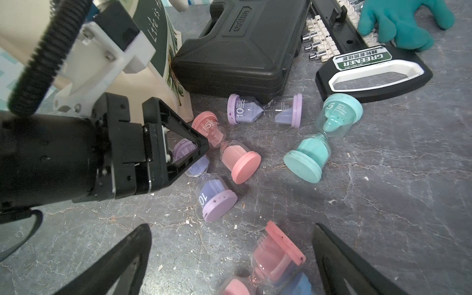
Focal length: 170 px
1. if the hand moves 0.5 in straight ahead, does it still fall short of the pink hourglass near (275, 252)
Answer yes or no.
yes
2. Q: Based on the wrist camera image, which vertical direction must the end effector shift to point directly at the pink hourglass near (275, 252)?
down
